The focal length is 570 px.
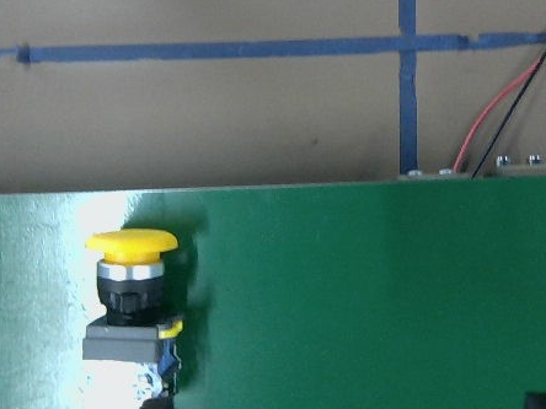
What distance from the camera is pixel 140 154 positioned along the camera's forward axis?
353 mm

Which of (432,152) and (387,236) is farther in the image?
(432,152)

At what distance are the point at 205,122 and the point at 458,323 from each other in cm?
18.6

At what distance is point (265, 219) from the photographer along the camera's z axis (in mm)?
272

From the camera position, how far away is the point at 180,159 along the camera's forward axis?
1.149 feet

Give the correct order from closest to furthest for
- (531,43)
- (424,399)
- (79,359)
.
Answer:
(424,399) < (79,359) < (531,43)

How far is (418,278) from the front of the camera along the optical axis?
0.264 metres

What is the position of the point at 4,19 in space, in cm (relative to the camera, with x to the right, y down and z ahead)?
(-16.9, -11.7, 36.8)

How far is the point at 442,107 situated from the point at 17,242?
0.241 meters

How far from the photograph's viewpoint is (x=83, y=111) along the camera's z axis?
35.9cm

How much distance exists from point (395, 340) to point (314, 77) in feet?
0.537

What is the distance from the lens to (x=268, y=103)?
0.345 m

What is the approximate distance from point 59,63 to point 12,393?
0.196 m

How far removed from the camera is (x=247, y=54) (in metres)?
0.348

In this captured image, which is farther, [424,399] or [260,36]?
[260,36]

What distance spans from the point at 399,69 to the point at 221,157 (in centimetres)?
11.8

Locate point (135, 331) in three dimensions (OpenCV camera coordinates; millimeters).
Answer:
(-61, 56, 257)

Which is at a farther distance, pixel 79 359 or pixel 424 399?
pixel 79 359

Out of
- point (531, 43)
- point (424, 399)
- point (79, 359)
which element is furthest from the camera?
point (531, 43)

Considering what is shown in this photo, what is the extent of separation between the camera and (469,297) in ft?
0.856

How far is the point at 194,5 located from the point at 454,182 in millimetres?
196

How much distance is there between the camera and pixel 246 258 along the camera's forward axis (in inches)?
10.79

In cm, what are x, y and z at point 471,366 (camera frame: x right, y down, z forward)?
(9.1, 7.5, 25.9)
